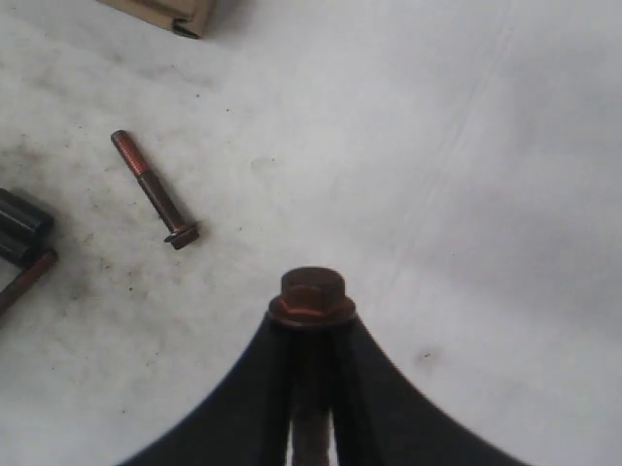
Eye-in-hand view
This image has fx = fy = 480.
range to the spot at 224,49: 26.5 centimetres
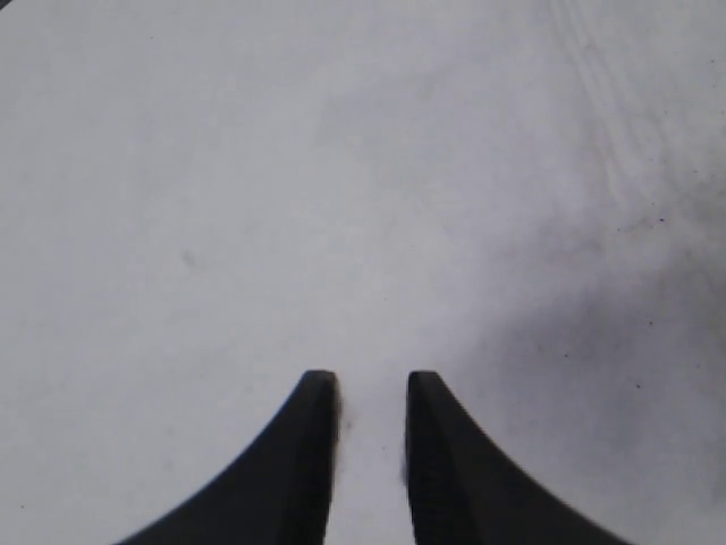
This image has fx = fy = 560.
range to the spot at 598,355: 21.3 centimetres
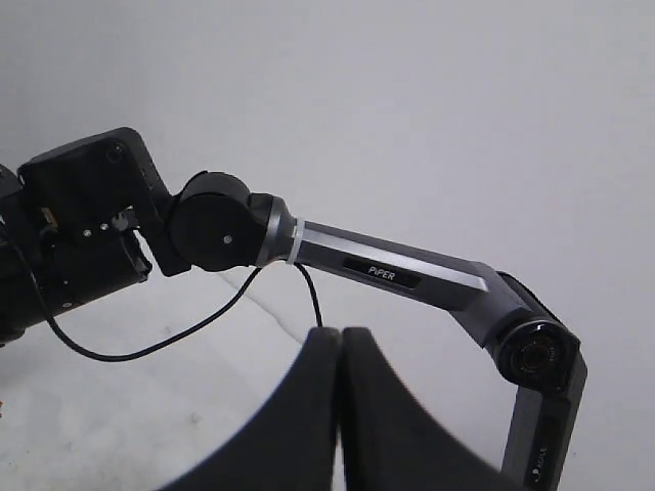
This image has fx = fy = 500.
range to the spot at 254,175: 82.9 centimetres
